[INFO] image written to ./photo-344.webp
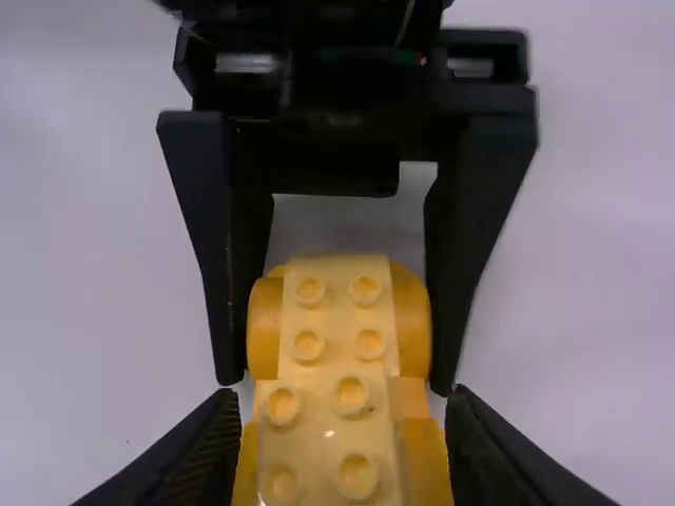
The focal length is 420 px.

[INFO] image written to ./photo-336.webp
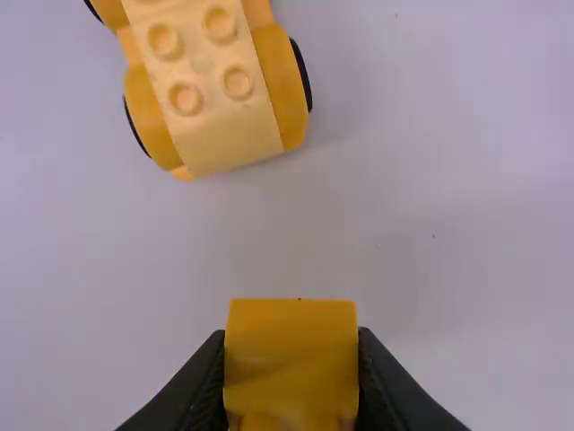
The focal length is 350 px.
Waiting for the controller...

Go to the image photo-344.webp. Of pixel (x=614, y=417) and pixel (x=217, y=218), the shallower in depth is pixel (x=217, y=218).
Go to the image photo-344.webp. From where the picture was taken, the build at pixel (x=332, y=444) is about 9 cm away.
